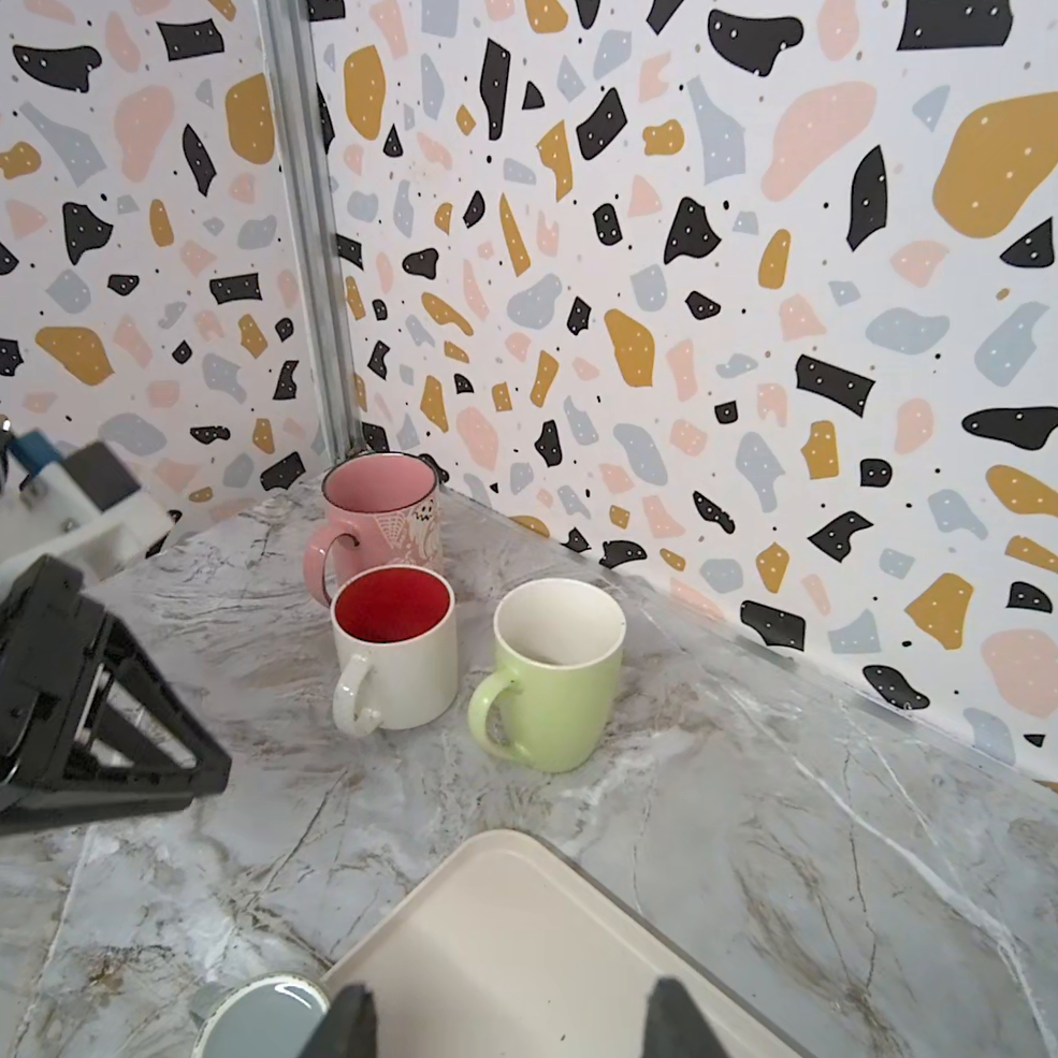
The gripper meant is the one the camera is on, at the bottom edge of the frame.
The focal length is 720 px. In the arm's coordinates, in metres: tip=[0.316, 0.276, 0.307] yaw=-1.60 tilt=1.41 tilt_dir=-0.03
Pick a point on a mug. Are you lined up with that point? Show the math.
Mug: at (560, 623)
Spot straight below the gripper: below the picture
Error right in the picture ≈ 0.028 m
Error up in the picture ≈ 0.338 m
Picture right, in the arm's axes = (cos(yaw), sin(yaw)) = (cos(-1.60), sin(-1.60)) = (-0.029, -1.000)
Picture up, in the arm's axes = (-sin(yaw), cos(yaw)) = (1.000, -0.029)
Move = error right * picture right + error up * picture up = 0.028 * (-0.029, -1.000) + 0.338 * (1.000, -0.029) = (0.337, -0.038) m
New position = tip + move = (0.316, 0.276) + (0.337, -0.038) = (0.653, 0.238) m
Length of the move = sqrt(0.337^2 + (-0.038)^2) = 0.339 m
Lined up (within 0.02 m)? 0.339 >= 0.02, so no
